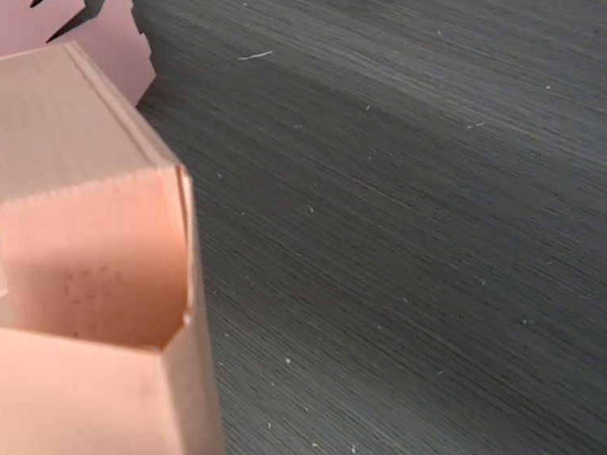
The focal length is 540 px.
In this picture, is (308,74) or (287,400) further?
(308,74)

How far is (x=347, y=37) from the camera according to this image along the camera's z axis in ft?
1.211

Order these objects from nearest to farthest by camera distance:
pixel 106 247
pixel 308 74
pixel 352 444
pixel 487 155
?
pixel 106 247 < pixel 352 444 < pixel 487 155 < pixel 308 74

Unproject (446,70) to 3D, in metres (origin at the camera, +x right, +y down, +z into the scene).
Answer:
(0.079, -0.089, 0.356)

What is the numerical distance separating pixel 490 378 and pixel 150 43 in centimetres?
29.2

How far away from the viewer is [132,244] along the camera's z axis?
3.88 inches

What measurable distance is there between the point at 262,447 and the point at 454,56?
0.241 meters

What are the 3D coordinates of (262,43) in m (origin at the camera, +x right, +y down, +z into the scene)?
(-0.031, -0.119, 0.374)

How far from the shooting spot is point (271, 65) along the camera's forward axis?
0.367 metres

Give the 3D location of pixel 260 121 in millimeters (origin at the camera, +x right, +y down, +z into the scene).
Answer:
(-31, -65, 354)

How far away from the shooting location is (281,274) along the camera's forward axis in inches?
12.60

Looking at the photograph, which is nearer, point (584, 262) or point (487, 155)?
point (584, 262)

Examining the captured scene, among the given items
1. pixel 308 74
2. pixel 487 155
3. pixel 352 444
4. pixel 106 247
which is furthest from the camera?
pixel 308 74

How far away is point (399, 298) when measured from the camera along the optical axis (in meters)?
0.312

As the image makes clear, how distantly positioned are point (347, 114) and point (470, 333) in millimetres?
135

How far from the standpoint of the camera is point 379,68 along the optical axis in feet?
1.179

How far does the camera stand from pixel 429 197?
32.9 centimetres

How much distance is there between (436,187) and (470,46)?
0.294ft

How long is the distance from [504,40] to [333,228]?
0.483ft

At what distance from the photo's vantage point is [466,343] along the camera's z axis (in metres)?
0.303

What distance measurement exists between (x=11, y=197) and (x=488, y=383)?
26.0cm

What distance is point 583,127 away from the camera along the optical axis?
337 mm
